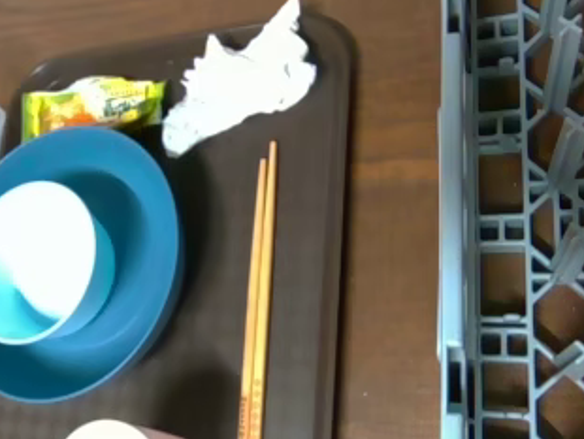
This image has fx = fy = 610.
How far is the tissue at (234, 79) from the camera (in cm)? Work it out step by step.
Physical size: about 6.5 cm
Edge pixels: (214, 36), (250, 113)
Size in pixels = sqrt((250 - 214)^2 + (113 - 36)^2) = 85 px
Depth = focal length * physical size / size in pixels = 610 * 6.5 / 85 = 46.6 cm
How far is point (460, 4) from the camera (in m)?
0.312
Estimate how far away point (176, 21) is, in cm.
50.6
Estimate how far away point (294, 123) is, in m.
0.436
